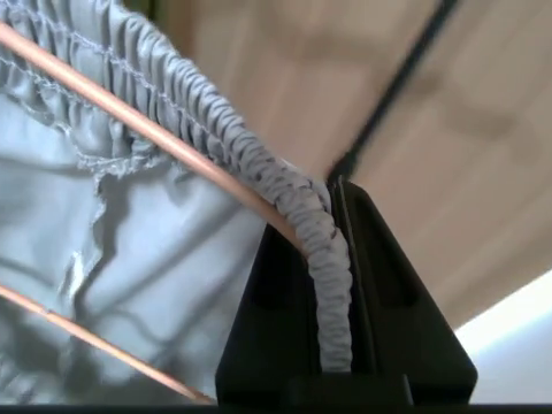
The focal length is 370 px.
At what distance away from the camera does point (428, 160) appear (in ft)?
2.61

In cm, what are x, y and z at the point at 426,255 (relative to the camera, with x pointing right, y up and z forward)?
(42.2, -13.8, 103.7)

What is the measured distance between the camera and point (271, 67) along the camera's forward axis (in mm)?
651

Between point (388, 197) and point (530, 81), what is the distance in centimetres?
36.6

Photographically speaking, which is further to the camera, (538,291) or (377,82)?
(538,291)

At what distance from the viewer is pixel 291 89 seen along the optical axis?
0.69 meters

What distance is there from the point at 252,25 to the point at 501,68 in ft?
1.41

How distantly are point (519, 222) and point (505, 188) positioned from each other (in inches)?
5.03

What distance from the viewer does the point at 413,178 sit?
33.02 inches

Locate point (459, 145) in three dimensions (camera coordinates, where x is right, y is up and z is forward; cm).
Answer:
(38.0, 12.7, 76.0)

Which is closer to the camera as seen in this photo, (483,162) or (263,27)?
(263,27)

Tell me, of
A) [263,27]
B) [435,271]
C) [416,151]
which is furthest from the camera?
[435,271]

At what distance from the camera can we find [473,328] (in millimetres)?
1084

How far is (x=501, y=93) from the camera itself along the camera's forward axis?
66.5 centimetres

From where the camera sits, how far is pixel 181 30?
2.011 feet

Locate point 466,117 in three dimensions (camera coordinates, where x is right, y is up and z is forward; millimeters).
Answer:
(368, 172, 708)

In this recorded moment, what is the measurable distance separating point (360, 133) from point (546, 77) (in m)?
0.34

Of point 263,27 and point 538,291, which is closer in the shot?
point 263,27

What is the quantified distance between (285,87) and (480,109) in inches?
14.56

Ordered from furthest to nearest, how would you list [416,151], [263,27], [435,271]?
[435,271], [416,151], [263,27]

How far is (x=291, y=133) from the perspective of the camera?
0.76m

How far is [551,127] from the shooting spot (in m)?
0.71

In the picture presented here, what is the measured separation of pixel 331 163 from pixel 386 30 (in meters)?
0.30
